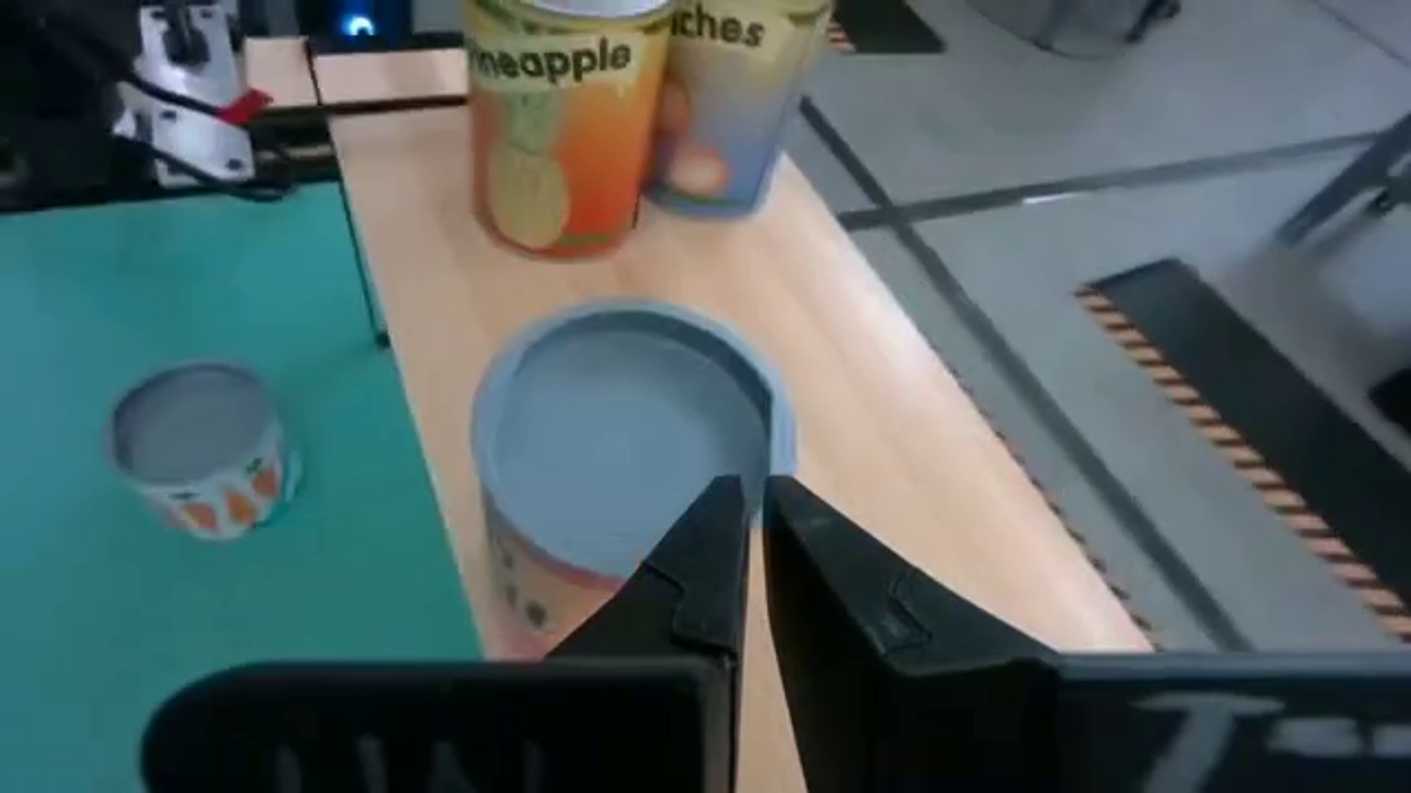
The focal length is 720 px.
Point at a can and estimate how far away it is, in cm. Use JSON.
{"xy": [565, 58], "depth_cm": 21.0}
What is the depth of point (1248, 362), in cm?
185.6
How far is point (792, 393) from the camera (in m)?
0.264
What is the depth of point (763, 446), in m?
0.148
